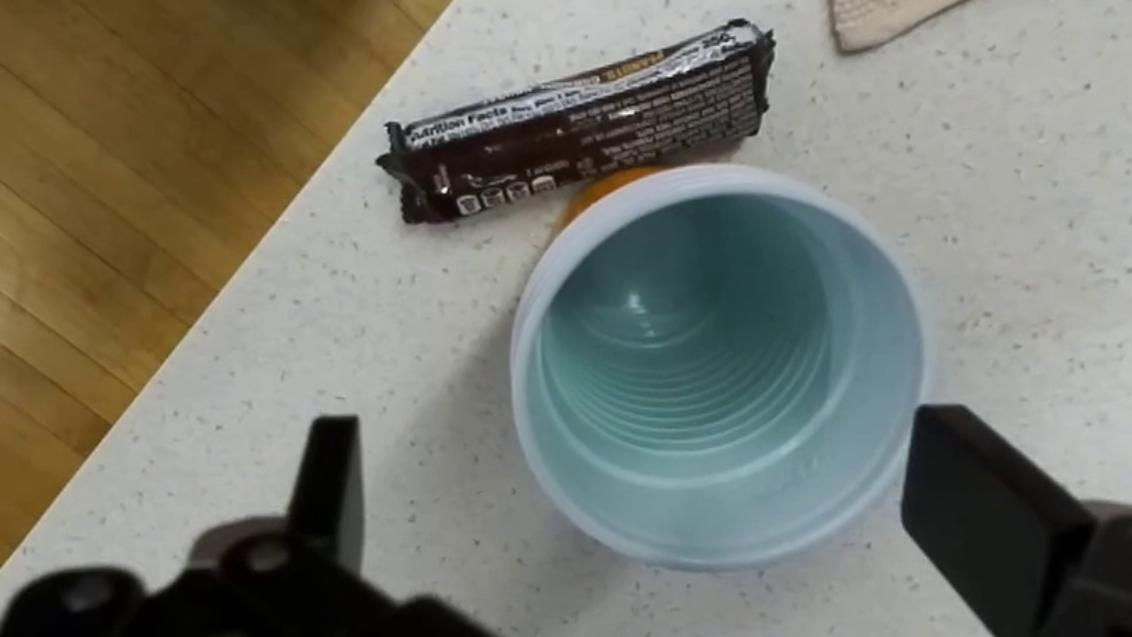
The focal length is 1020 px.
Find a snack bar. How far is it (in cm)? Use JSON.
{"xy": [581, 124], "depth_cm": 31.9}
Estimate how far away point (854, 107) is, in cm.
33.9
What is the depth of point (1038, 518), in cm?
12.6
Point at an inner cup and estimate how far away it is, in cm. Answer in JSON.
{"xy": [714, 369], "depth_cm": 32.4}
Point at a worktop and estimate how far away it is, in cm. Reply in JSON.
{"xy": [1103, 180], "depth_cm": 34.5}
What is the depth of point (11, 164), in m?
1.165
